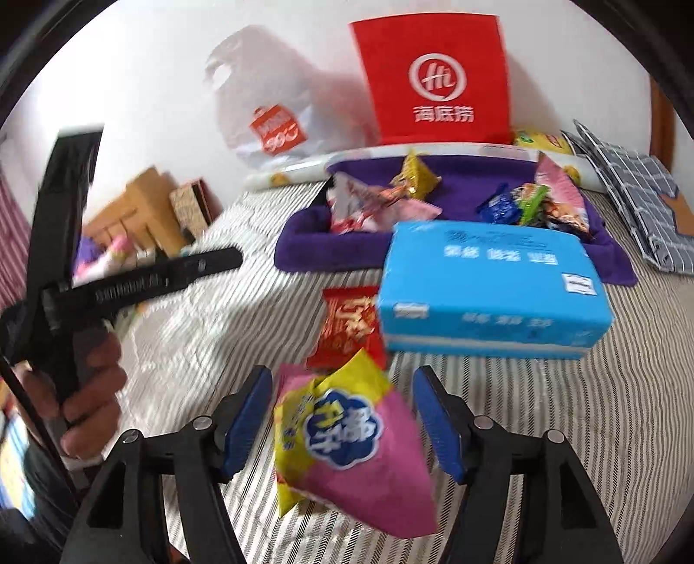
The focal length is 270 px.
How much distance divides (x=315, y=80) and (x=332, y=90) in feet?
0.139

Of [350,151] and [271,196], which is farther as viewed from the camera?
[271,196]

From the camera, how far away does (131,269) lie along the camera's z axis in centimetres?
9.4

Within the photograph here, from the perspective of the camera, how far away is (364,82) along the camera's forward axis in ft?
1.308

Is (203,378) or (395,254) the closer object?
(395,254)

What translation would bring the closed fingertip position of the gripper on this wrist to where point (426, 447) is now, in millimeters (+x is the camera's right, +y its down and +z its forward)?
(49, 51, 8)

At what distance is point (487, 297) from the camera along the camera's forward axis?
13.2cm

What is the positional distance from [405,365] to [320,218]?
190 millimetres

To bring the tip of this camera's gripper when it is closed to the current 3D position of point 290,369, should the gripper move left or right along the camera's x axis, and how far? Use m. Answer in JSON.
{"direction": "left", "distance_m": 0.040}

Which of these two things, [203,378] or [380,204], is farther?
[380,204]

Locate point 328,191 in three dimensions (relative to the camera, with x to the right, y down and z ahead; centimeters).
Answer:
(-1.7, -13.8, 31.4)

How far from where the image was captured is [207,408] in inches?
7.51

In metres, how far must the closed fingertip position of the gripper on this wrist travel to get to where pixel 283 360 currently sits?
0.091

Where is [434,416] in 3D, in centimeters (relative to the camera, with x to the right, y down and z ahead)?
(3.4, 4.2, 8.8)

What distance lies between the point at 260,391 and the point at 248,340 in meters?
0.141

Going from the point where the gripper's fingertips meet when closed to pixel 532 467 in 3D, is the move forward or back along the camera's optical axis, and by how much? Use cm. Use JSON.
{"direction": "back", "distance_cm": 7.3}

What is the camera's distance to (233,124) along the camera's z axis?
38.8 centimetres

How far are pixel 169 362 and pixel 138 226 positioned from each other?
915 millimetres

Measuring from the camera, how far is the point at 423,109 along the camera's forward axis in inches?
12.95

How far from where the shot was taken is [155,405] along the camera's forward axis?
0.204m

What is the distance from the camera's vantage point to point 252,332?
0.237m

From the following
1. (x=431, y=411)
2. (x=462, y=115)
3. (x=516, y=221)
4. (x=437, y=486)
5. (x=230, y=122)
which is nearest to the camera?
(x=431, y=411)

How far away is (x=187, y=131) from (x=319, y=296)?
2.368 feet

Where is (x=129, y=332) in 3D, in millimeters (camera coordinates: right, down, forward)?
(-309, 44, 296)

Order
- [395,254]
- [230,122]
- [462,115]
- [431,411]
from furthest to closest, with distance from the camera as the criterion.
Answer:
1. [230,122]
2. [462,115]
3. [395,254]
4. [431,411]

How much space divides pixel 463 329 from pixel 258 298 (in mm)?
200

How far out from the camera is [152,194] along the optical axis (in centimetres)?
67.4
